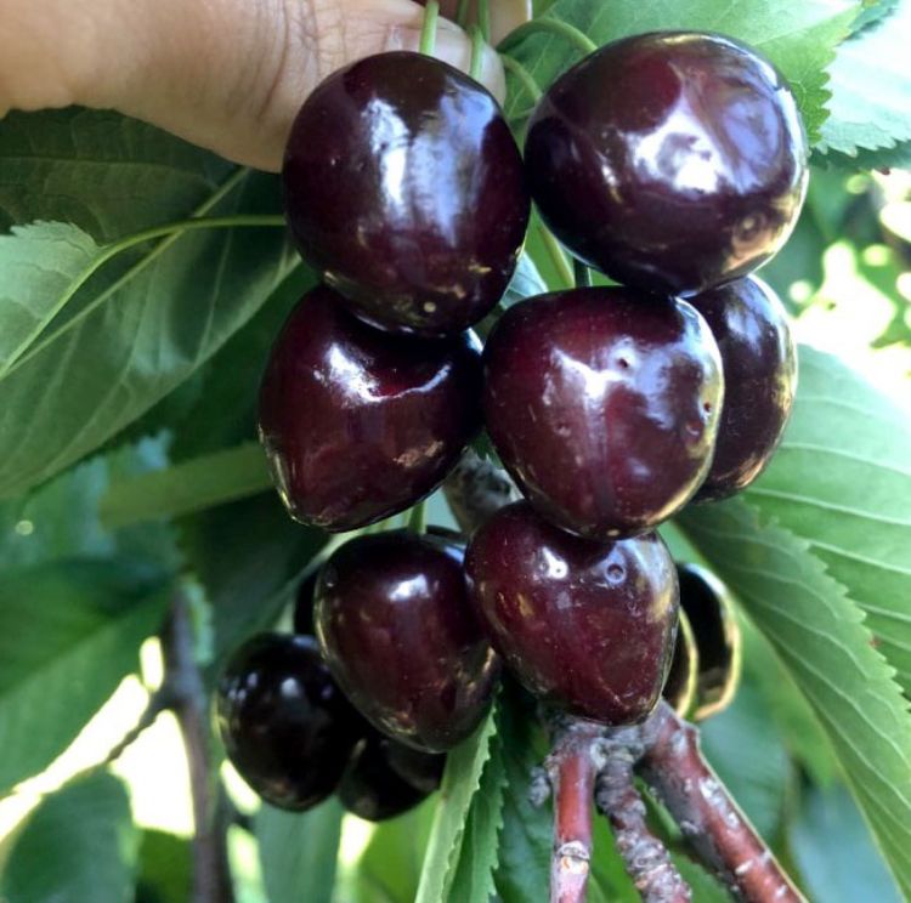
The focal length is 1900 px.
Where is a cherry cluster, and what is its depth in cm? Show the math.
Pixel: (535, 385)
Opposite edges: (365, 810), (656, 33)
Span in pixels = √((656 - 365)² + (810 - 33)²) = 830 px
Actual span ≈ 8.6 cm
Depth = focal length × actual span / span in pixels = 1900 × 8.6 / 830 = 19.7 cm
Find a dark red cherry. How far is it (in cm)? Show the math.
Pixel: (671, 160)
Opposite edges: (525, 151), (807, 170)
Span in pixels = √((807 - 525)² + (170 - 151)²) = 283 px
Actual span ≈ 2.8 cm
Depth = focal length × actual span / span in pixels = 1900 × 2.8 / 283 = 18.8 cm
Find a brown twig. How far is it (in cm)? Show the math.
Pixel: (571, 806)
Opposite edges: (569, 901), (576, 719)
Span in pixels = √((576 - 569)² + (901 - 719)²) = 182 px
Actual span ≈ 2.1 cm
Depth = focal length × actual span / span in pixels = 1900 × 2.1 / 182 = 21.9 cm
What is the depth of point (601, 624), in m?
0.203
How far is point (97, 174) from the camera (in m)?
0.241
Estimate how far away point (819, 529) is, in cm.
25.9
